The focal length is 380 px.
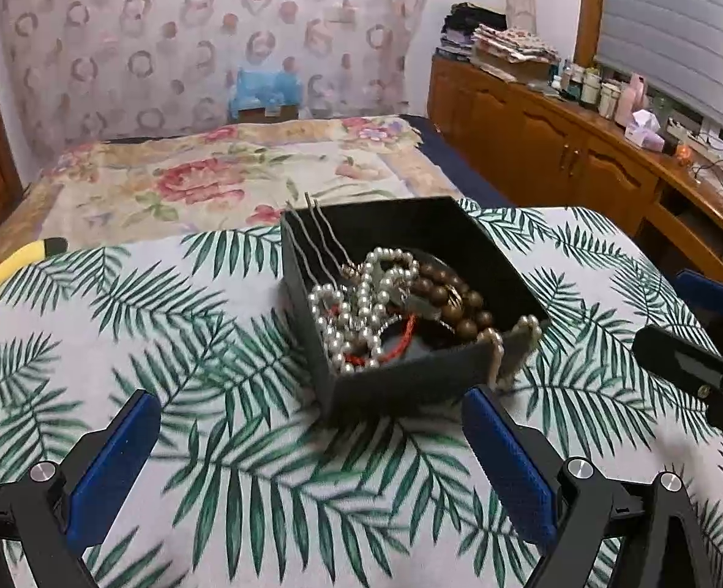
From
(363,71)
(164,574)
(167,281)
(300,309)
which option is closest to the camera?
(164,574)

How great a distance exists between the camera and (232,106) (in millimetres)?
1704

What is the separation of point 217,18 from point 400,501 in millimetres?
2050

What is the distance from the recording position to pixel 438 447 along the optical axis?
19.4 centimetres

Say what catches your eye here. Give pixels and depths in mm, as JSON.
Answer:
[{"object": "open black square box", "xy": [411, 297], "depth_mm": 236}]

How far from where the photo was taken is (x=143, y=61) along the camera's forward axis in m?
1.388

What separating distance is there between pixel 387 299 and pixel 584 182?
4.446 feet

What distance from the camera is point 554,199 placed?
137.8 centimetres

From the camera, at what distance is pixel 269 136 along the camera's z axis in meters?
1.200

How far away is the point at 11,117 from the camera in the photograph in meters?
1.205

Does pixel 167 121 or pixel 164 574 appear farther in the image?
pixel 167 121

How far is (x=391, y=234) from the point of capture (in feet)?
0.896

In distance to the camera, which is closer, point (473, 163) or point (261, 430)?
point (261, 430)

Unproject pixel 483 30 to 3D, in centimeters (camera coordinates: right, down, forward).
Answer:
(64.1, -125.1, 143.3)

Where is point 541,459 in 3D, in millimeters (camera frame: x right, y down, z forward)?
(44, 39, 77)

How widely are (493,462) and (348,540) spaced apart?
0.101 metres

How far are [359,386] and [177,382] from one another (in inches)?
4.50

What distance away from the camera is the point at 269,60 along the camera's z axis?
5.457ft
